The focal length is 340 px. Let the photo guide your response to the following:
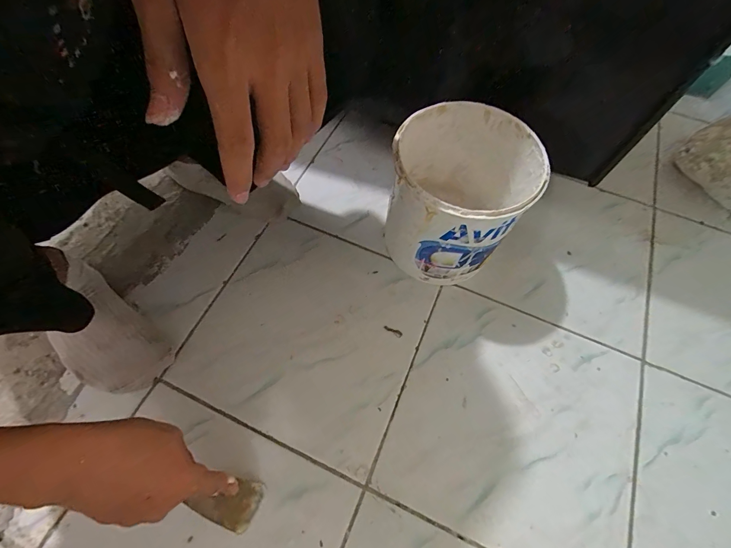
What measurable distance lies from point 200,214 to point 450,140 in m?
0.418

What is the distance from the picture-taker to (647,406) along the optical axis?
0.457 m

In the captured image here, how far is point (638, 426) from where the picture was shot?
44.6 centimetres

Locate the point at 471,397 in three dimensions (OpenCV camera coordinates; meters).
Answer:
(0.141, 0.164, 0.448)

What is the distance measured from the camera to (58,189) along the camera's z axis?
37.1cm

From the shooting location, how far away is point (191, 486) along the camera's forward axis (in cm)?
30.6

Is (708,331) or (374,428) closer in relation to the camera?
(374,428)

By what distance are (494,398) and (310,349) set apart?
25.8cm

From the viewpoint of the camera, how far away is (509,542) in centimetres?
38.6

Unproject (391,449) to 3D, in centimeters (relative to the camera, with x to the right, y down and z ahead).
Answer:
(3.2, 21.8, 41.8)

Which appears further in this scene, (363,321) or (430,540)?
(363,321)

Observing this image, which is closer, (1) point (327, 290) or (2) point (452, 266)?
(2) point (452, 266)

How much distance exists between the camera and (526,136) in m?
0.428

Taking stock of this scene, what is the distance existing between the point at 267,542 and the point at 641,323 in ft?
1.905

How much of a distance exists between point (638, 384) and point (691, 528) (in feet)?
0.537

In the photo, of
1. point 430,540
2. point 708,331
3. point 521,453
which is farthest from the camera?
point 708,331

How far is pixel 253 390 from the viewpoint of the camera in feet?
1.473

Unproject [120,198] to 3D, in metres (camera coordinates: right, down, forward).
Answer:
(-0.419, -0.129, 0.579)

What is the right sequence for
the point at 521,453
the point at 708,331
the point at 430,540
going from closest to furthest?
the point at 430,540, the point at 521,453, the point at 708,331

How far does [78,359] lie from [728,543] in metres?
0.817

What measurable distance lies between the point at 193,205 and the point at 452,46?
48.3 centimetres

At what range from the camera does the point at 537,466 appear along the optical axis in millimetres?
418

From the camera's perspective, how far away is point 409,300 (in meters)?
0.506
